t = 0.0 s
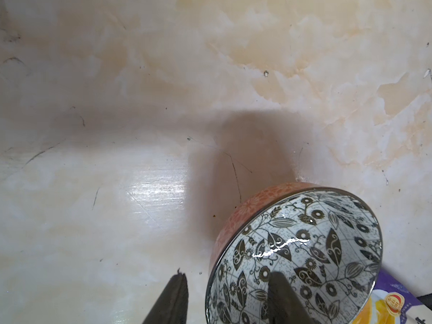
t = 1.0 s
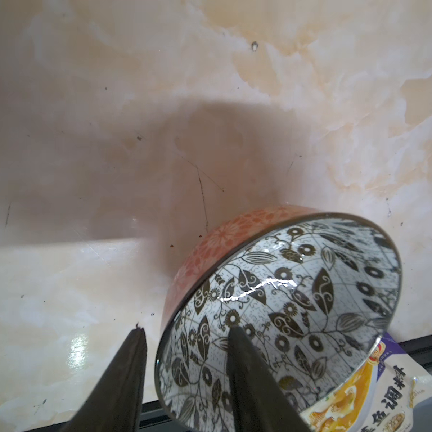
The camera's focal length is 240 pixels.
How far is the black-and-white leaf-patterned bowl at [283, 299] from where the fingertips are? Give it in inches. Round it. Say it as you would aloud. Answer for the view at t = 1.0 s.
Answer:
Three inches.
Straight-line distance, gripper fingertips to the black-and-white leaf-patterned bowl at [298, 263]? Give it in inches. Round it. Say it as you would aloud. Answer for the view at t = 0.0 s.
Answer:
Five inches.
